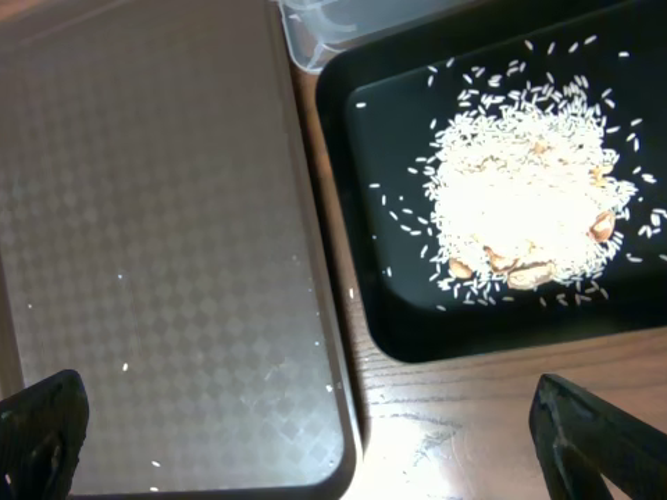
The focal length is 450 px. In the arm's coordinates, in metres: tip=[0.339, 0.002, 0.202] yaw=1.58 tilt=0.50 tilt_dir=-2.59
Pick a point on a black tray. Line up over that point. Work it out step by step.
Black tray: pixel (391, 297)
Where the gripper would land: (390, 299)
Offset right in the image: about 0.000 m
Offset up in the image: about 0.001 m
Image right, in the arm's axes = (cos(yaw), sin(yaw)) = (cos(1.58), sin(1.58)) = (-0.009, 1.000)
Image up, in the arm's axes = (-sin(yaw), cos(yaw)) = (-1.000, -0.009)
Move = offset right * image right + offset up * image up = 0.000 * (-0.009, 1.000) + 0.001 * (-1.000, -0.009) = (-0.001, 0.000) m
Goal = tip + move = (0.339, 0.002) + (-0.001, 0.000) = (0.338, 0.002) m
Length of the move = sqrt((-0.001)^2 + 0.000^2) = 0.001 m
Lined up before the move (within 0.02 m)? 0.001 < 0.02, so yes
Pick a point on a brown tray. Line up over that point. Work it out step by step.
Brown tray: pixel (142, 209)
Where the gripper would land: (390, 299)
Offset right in the image: about -0.188 m
Offset up in the image: about 0.062 m
Image right, in the arm's axes = (cos(yaw), sin(yaw)) = (cos(1.58), sin(1.58)) = (-0.009, 1.000)
Image up, in the arm's axes = (-sin(yaw), cos(yaw)) = (-1.000, -0.009)
Move = offset right * image right + offset up * image up = -0.188 * (-0.009, 1.000) + 0.062 * (-1.000, -0.009) = (-0.060, -0.189) m
Goal = tip + move = (0.339, 0.002) + (-0.060, -0.189) = (0.279, -0.187) m
Length of the move = sqrt((-0.060)^2 + (-0.189)^2) = 0.198 m
Lined up before the move (within 0.02 m)? 0.198 >= 0.02, so no
